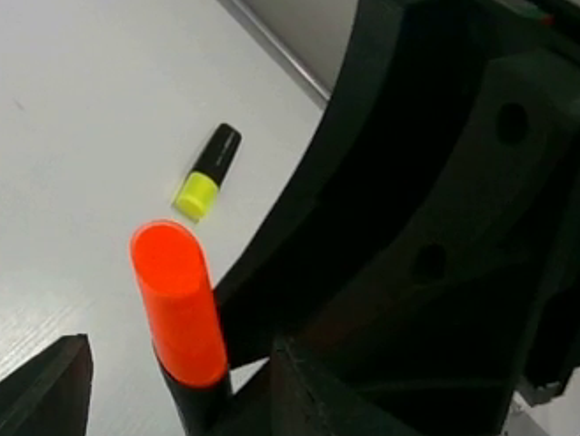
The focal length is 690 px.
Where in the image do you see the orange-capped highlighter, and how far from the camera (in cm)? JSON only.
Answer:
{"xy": [178, 304], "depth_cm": 14.5}

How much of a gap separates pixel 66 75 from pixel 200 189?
0.142m

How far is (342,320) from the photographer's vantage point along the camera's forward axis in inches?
6.30

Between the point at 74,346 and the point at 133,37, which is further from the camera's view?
the point at 133,37

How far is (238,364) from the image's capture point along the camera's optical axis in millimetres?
201

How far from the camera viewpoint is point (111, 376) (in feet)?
1.478

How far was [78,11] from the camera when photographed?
58.4cm

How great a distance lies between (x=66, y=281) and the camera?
46.2cm

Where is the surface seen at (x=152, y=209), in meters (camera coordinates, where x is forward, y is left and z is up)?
(0.536, 0.108, 0.007)

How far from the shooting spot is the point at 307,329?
0.543 ft

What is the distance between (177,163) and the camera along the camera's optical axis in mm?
573

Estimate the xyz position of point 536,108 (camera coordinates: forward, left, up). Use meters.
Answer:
(0.130, -0.043, 0.019)

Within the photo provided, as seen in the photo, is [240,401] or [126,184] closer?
[240,401]

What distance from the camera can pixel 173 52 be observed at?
632 mm

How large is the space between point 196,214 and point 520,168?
0.433 meters

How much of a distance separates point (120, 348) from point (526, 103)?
1.260ft

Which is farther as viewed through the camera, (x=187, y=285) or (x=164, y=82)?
(x=164, y=82)

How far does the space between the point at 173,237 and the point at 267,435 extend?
5.8 cm
